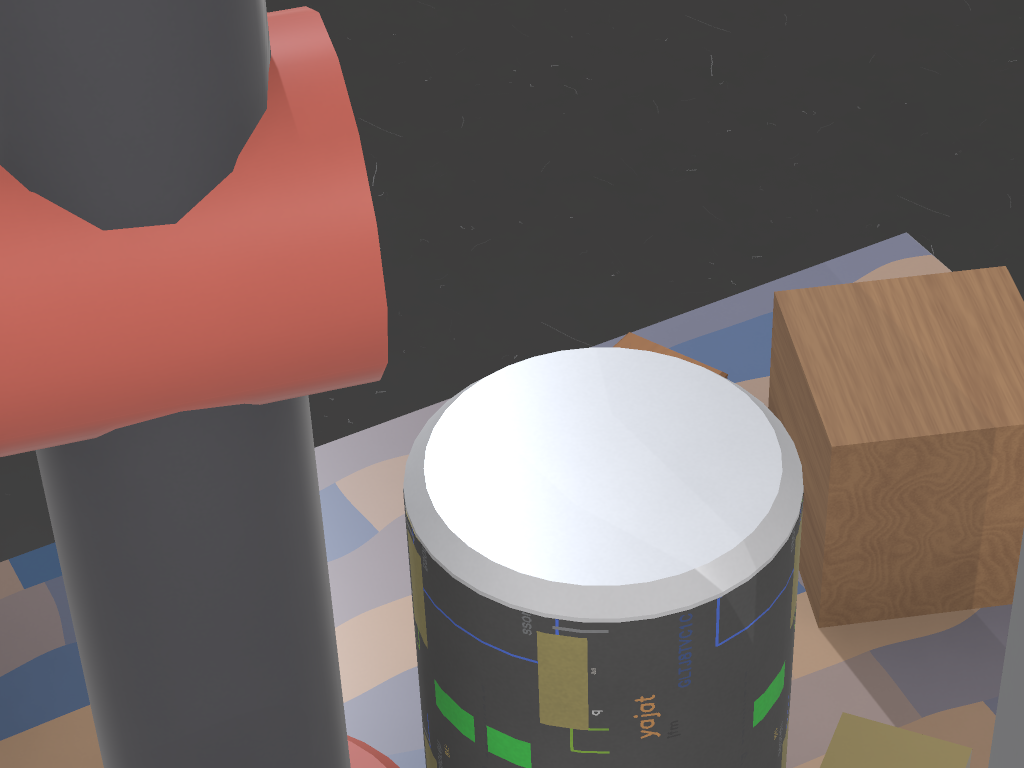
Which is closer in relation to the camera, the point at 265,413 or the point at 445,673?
the point at 265,413

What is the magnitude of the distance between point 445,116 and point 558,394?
71.91 inches

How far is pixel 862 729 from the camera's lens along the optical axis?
19.19 inches

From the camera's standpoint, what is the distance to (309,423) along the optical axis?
387 millimetres

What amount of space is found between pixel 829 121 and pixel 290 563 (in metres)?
1.89

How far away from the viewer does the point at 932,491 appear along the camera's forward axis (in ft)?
1.72

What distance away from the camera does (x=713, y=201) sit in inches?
83.87

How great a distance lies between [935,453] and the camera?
51.8 cm

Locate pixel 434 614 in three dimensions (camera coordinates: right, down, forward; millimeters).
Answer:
(-14, 42, 429)

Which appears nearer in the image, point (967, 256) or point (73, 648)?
point (73, 648)

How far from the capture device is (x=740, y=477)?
1.398ft

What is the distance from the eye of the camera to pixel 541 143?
2211 mm

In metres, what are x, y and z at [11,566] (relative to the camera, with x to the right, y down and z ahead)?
(-0.123, 0.045, 0.573)

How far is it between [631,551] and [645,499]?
1.4 cm

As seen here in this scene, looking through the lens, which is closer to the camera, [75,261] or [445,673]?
[75,261]

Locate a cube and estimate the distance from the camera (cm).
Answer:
[905,440], 51.4 cm

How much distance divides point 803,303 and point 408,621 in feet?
0.39

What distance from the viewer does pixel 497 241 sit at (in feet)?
6.87
